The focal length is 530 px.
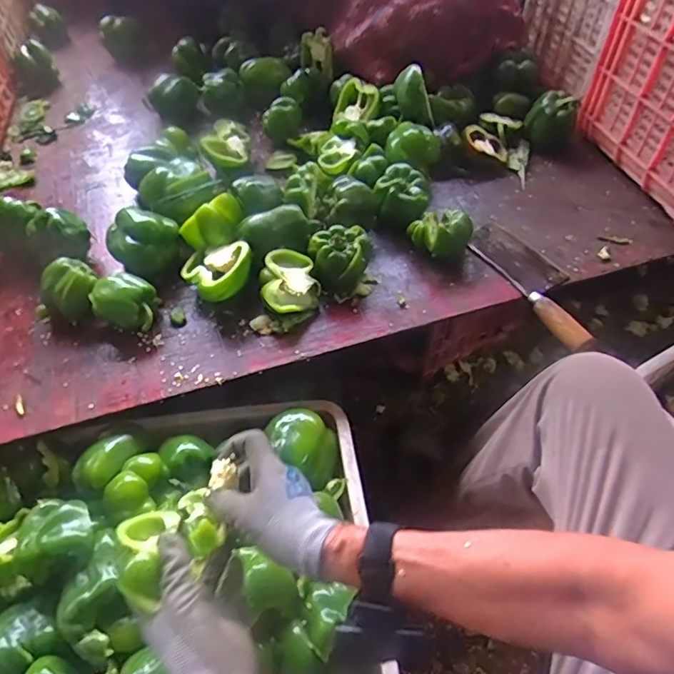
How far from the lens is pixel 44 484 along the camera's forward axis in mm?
643

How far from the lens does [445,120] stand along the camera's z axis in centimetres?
95.9

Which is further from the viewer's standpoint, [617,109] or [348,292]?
[617,109]

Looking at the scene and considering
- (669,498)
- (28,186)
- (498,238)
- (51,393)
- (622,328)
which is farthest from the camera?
(622,328)

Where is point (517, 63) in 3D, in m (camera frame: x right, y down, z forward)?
(0.339, -0.514, 0.992)

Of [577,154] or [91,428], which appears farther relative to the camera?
[577,154]

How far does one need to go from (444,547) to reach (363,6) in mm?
977

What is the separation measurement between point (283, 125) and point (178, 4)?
555mm

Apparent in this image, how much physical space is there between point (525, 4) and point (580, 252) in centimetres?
64.3

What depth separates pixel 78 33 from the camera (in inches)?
52.93

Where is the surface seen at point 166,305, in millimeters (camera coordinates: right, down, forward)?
(-243, -44, 749)

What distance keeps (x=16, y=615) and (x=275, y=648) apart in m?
0.269

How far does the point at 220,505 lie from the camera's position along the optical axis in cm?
46.5

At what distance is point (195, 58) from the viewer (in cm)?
108.5

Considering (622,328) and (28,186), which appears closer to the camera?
(28,186)

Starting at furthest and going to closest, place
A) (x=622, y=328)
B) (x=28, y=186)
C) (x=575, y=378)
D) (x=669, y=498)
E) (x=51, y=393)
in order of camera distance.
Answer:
(x=622, y=328) > (x=28, y=186) > (x=51, y=393) > (x=575, y=378) > (x=669, y=498)

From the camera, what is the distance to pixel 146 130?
103.7 cm

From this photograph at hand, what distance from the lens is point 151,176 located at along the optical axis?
81.3cm

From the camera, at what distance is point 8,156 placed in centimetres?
98.4

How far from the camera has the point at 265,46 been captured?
1.192m

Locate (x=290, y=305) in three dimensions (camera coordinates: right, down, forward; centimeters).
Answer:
(-6.1, -4.2, 69.4)

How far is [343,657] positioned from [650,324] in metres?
0.904

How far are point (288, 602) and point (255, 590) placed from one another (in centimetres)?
3.9
